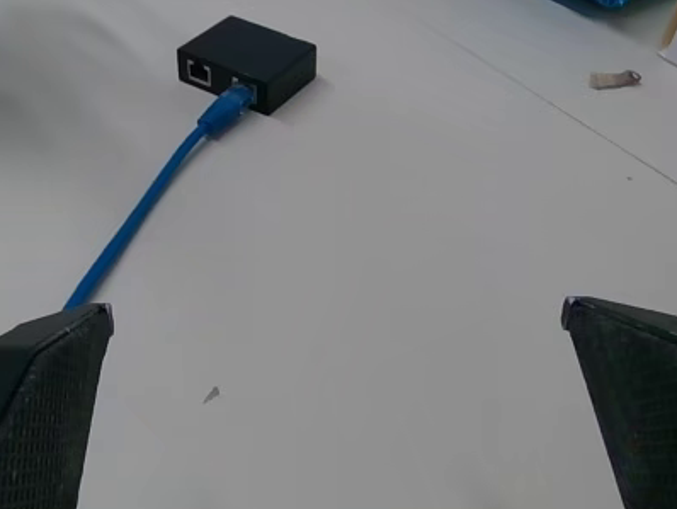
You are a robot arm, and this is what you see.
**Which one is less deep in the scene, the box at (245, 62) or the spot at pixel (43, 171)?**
spot at pixel (43, 171)

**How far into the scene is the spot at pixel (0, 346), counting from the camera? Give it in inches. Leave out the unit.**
2.9

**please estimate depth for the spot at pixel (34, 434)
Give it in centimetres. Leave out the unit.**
6.9

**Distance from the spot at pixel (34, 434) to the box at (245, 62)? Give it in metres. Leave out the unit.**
0.275

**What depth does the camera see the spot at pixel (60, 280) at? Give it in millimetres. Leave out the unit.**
234

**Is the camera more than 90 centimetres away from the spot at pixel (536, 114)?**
No

